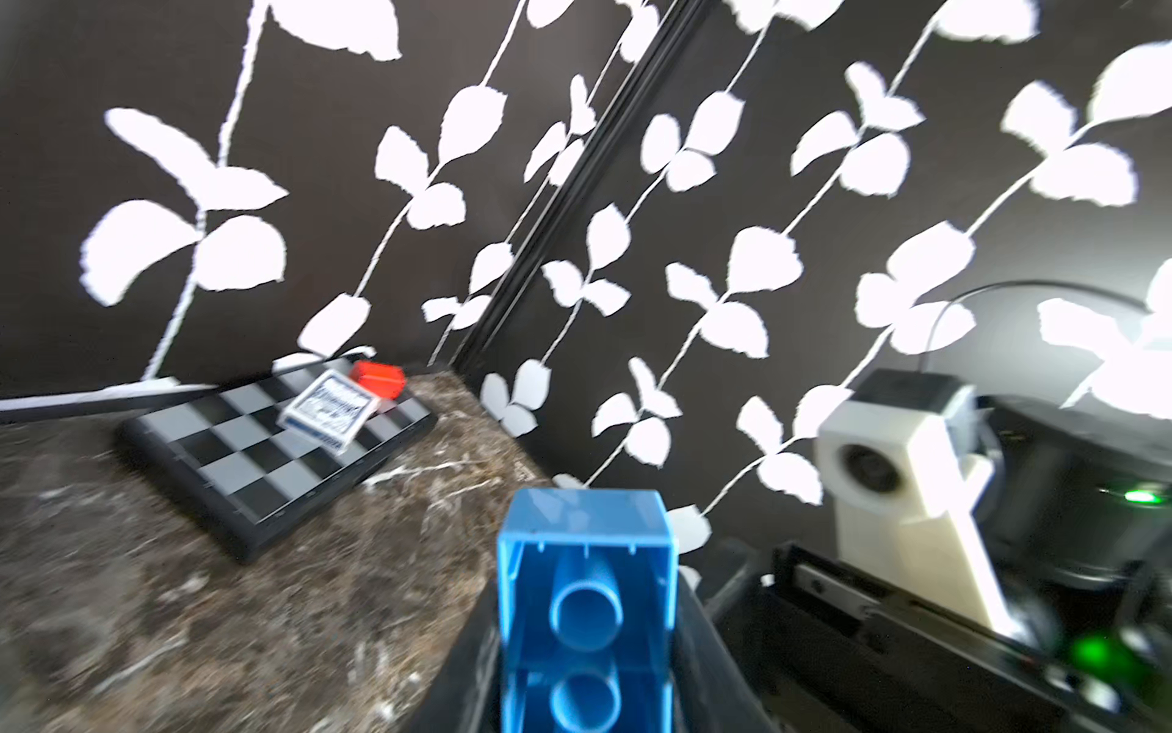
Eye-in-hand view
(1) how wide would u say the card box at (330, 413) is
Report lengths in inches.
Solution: 2.8in.
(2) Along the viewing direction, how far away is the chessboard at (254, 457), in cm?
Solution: 36.7cm.
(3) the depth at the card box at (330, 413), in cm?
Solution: 43.4cm.
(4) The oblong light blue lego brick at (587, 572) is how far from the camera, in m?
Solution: 0.072m.
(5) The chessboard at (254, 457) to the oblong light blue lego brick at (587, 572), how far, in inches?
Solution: 16.4in.
